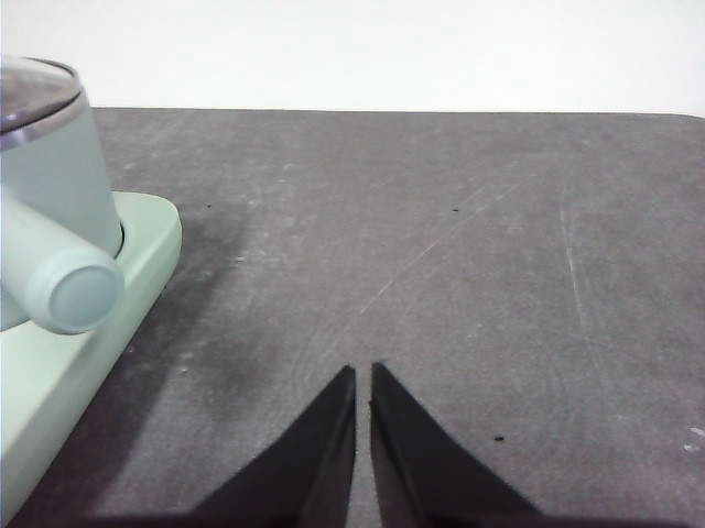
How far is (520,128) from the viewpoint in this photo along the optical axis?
0.636 meters

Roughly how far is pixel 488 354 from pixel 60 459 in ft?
0.760

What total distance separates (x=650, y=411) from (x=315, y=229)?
0.270 m

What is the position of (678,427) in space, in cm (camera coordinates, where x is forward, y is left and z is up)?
(25.5, -16.2, -8.5)

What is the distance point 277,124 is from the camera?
0.643 meters

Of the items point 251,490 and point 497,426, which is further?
point 497,426

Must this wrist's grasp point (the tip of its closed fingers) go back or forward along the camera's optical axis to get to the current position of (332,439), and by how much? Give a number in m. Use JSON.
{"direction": "back", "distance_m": 0.038}

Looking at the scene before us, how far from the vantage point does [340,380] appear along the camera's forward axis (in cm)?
11.2

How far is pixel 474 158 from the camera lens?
1.807ft

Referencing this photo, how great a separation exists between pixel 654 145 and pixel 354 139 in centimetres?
35.3

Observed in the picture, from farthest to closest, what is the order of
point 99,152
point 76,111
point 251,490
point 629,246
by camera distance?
point 629,246 > point 99,152 > point 76,111 > point 251,490

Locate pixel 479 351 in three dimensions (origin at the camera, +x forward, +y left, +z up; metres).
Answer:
(0.300, -0.071, -0.054)

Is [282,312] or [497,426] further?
[282,312]

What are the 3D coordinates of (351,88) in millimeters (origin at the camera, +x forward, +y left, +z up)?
(676, 13, 237)

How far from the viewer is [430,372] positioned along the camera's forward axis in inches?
11.28

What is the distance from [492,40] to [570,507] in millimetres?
574

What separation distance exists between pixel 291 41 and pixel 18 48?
14.62 inches

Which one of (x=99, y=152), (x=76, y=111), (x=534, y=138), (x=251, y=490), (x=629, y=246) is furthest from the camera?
(x=534, y=138)

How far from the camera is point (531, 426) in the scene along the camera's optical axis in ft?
0.838

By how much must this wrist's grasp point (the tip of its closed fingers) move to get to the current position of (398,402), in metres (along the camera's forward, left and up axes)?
(-0.024, -0.006, 0.002)

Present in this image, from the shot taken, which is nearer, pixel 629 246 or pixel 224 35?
pixel 629 246

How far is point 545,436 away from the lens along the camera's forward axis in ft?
0.823

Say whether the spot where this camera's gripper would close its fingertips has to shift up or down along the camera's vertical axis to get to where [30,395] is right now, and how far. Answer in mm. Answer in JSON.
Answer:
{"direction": "down", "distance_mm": 24}

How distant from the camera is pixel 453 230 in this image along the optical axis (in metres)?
0.422

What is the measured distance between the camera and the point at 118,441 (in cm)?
24.6

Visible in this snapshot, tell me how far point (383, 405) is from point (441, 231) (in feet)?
1.091

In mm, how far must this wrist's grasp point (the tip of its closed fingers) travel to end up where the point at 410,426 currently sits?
35
